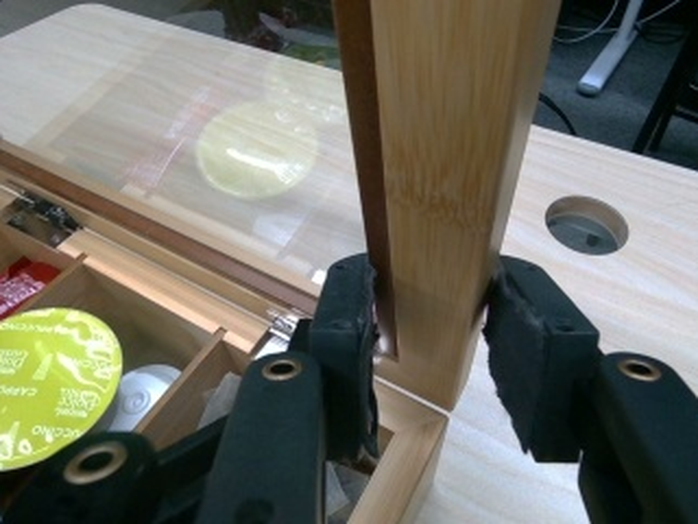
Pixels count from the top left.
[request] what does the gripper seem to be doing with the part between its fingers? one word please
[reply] grasping
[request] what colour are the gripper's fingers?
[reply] the gripper's fingers are black.
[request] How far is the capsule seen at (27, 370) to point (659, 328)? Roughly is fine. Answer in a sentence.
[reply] Measured in 3D, the distance from the capsule seen at (27, 370) to point (659, 328) is 274 millimeters.
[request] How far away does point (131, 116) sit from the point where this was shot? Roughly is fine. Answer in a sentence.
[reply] As far as I can tell, point (131, 116) is 378 millimeters from the camera.
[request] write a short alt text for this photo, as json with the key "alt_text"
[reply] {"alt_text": "a robot gripper around the edge of a clear-panelled lid on a wooden box with compartments"}
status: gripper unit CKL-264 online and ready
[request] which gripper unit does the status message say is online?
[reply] the status message says unit CKL-264 is online.
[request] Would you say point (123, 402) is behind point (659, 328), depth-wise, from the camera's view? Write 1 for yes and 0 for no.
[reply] 0
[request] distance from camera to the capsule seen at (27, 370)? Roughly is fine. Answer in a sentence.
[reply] The range from the camera to the capsule seen at (27, 370) is 160 millimeters.
